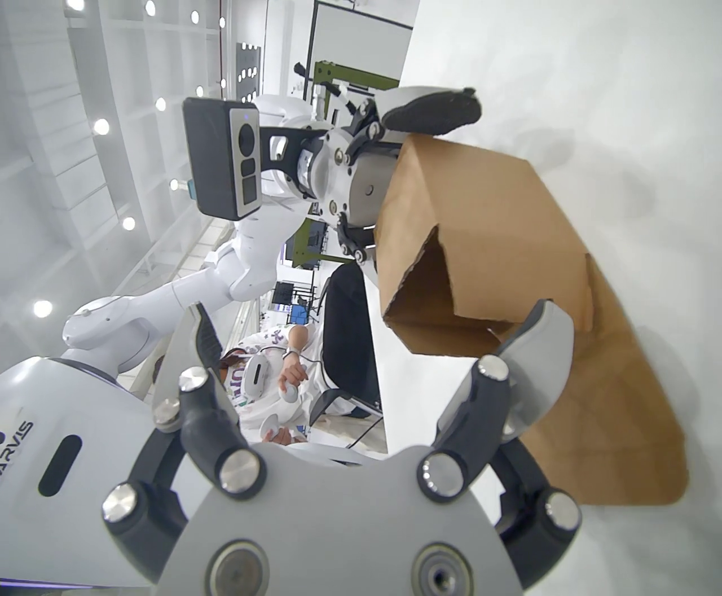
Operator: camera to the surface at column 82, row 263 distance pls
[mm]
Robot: 3687
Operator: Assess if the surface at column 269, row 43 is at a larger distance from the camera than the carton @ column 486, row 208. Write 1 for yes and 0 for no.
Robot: 1
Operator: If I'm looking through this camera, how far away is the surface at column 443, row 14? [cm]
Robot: 29.3
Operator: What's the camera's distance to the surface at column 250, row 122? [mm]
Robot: 152
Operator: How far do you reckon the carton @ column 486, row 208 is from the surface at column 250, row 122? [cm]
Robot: 13.7
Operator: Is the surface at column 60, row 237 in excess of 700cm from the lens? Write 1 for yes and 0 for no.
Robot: 0
